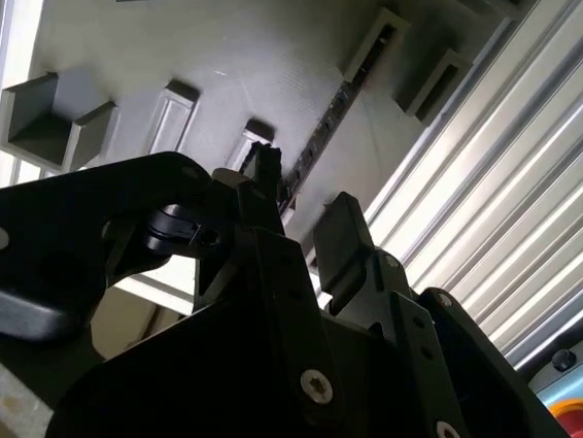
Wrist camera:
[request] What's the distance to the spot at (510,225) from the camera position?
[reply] 26 cm
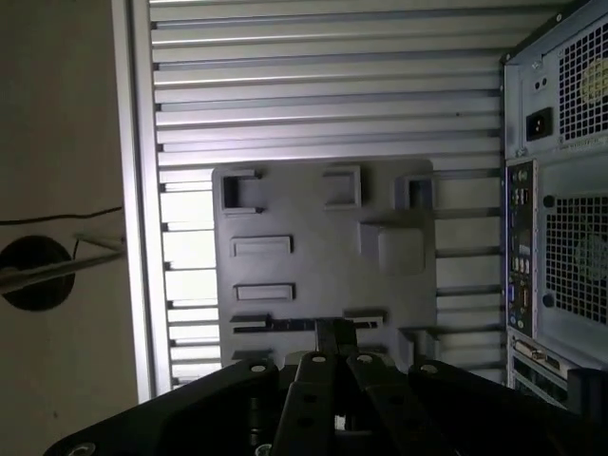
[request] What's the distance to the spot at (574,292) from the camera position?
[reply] 28 cm
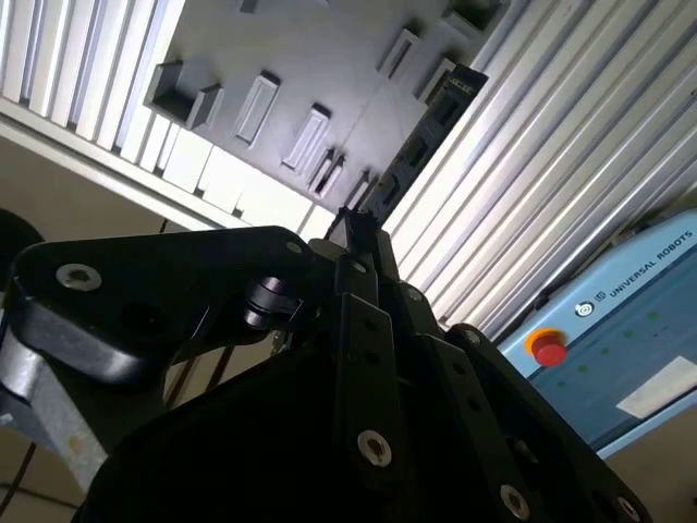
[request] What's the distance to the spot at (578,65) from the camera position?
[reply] 33 cm
